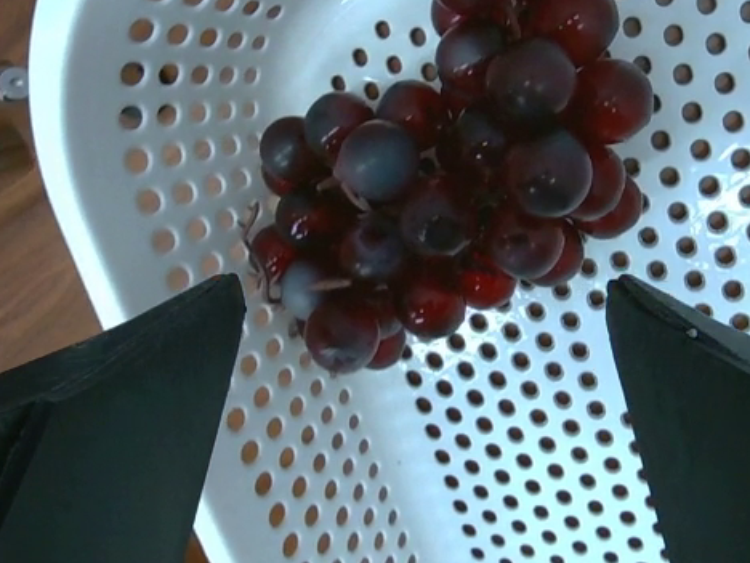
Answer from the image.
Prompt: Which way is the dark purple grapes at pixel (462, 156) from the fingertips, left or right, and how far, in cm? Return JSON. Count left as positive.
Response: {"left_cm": -1.0}

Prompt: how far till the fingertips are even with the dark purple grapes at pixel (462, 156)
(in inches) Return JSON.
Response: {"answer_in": 1.1}

